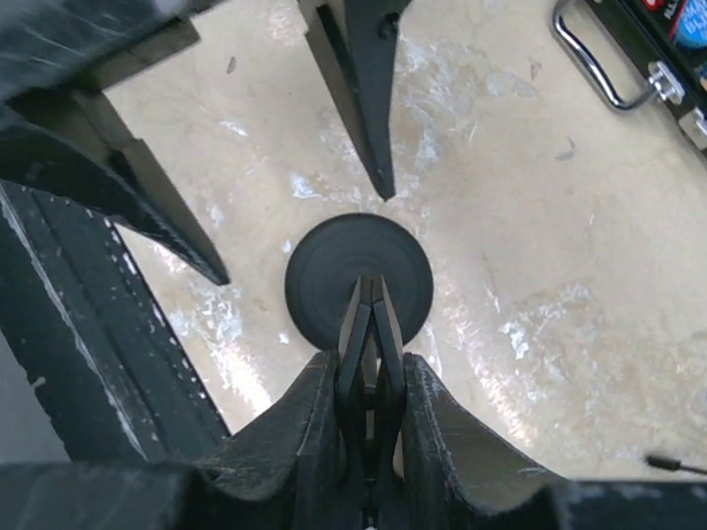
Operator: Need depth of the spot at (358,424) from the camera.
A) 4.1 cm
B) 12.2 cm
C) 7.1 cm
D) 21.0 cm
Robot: B
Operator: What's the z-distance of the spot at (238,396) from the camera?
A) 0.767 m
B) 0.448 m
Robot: B
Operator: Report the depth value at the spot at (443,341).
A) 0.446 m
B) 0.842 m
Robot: A
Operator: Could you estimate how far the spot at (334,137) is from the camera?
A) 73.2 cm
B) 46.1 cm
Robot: B
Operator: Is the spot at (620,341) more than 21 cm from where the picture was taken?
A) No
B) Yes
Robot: B
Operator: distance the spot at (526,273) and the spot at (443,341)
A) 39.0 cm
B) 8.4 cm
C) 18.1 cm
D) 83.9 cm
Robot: B
